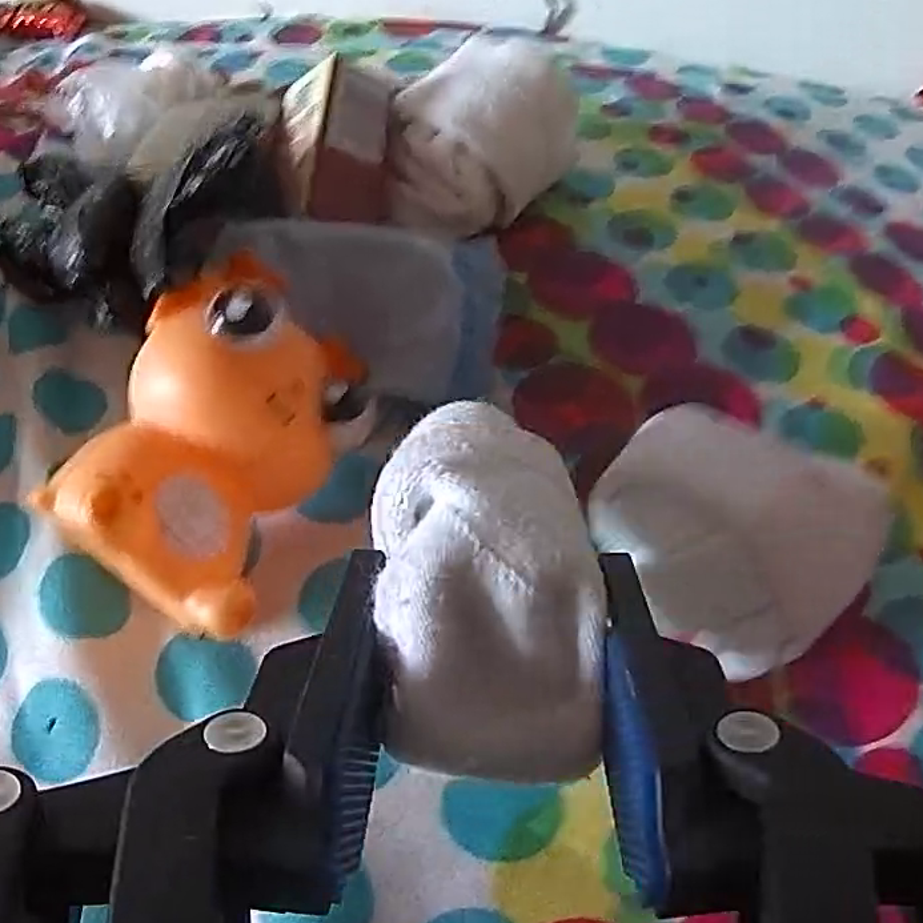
is the white sock @ (489,592) over 2 centimeters wide
1) Yes
2) No
=> 1)
